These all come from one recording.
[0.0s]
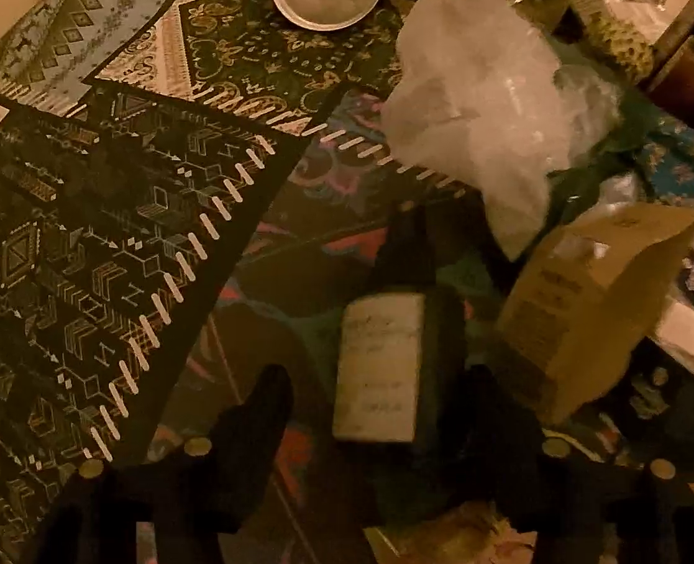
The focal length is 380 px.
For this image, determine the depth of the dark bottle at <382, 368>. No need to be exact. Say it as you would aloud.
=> Eleven centimetres.
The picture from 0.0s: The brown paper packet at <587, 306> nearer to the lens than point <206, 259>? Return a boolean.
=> True
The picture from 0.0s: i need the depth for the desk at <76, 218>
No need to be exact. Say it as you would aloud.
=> Fourteen centimetres.
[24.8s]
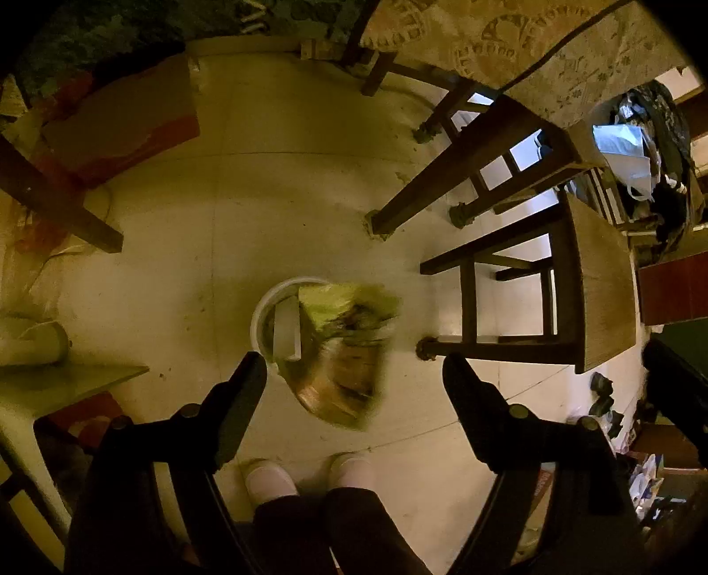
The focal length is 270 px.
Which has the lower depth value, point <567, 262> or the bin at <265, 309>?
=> Point <567, 262>.
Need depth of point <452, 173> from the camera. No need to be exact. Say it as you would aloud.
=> Thirty-seven centimetres.
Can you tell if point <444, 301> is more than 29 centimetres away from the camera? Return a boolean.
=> True
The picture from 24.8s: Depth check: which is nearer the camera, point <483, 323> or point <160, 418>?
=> Point <160, 418>.
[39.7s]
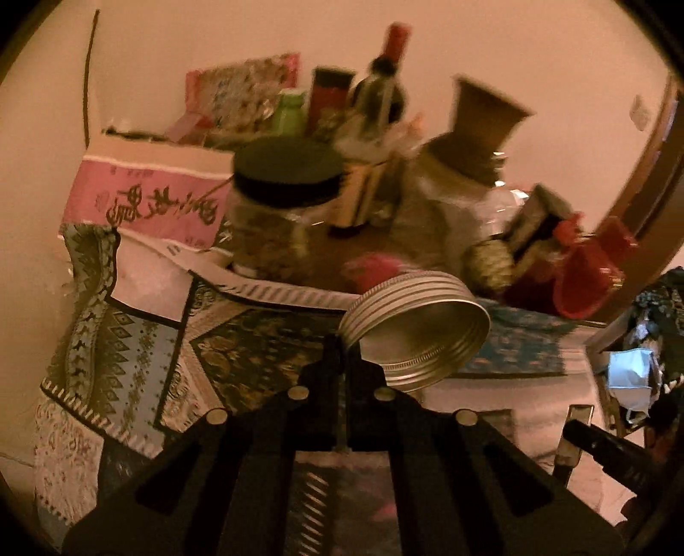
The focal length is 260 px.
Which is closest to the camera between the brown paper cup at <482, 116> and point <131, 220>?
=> The brown paper cup at <482, 116>.
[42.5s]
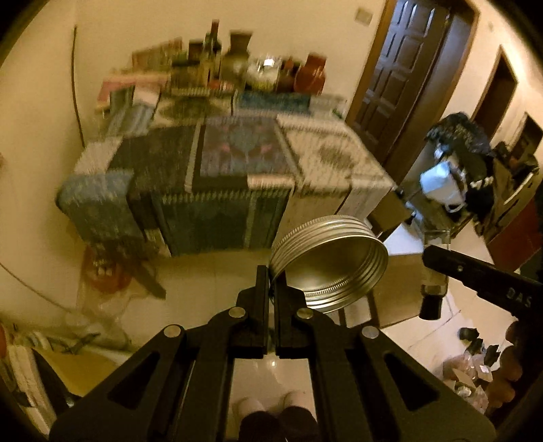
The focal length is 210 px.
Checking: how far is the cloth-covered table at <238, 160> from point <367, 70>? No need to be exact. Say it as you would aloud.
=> Ninety-nine centimetres.
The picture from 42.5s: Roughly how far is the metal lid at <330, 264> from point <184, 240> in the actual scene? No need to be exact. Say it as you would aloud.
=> Thirty-six centimetres.
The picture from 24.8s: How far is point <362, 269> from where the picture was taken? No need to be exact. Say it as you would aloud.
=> Sixty-two centimetres.
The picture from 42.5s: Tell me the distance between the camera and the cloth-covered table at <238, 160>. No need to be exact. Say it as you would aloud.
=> Thirty-nine centimetres.
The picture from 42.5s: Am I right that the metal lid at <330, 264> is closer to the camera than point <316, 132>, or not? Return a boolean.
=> True
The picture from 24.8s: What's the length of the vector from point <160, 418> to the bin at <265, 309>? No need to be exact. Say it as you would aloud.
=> Thirty-six centimetres.
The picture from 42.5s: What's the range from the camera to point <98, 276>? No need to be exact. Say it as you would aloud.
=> Sixty-five centimetres.
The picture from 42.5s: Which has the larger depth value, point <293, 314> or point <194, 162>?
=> Point <194, 162>.
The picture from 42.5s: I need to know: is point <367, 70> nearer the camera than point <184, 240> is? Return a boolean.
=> False
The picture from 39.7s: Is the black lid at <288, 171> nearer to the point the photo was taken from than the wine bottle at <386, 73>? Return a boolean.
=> True
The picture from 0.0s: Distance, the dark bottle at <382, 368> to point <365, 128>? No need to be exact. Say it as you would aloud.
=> Twelve centimetres.
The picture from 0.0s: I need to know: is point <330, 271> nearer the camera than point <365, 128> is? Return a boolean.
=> True
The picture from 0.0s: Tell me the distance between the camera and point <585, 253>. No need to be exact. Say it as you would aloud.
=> Eleven centimetres.
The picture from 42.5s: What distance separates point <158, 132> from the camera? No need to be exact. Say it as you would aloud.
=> Forty-two centimetres.
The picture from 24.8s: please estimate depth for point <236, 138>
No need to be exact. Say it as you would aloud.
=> Fifty-five centimetres.
